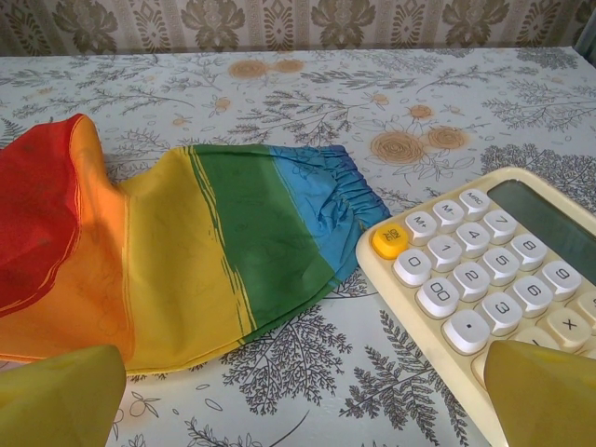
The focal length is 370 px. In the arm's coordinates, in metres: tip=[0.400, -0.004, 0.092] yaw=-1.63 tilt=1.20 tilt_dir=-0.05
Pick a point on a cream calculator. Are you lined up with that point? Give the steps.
Cream calculator: pixel (489, 263)
Spot straight below the gripper: (309, 437)
Gap right in the picture: about 0.089 m
Gap up in the picture: about 0.066 m
Picture right, in the arm's axes = (cos(yaw), sin(yaw)) = (cos(-1.63), sin(-1.63)) = (-0.059, -0.998)
Picture up, in the arm's axes = (-sin(yaw), cos(yaw)) = (0.998, -0.059)
Move = gap right * picture right + gap up * picture up = 0.089 * (-0.059, -0.998) + 0.066 * (0.998, -0.059) = (0.061, -0.093) m
Target = tip + move = (0.400, -0.004) + (0.061, -0.093) = (0.461, -0.097) m
Length of the move = sqrt(0.061^2 + (-0.093)^2) = 0.111 m
Lined up (within 0.02 m)? 0.111 >= 0.02, so no
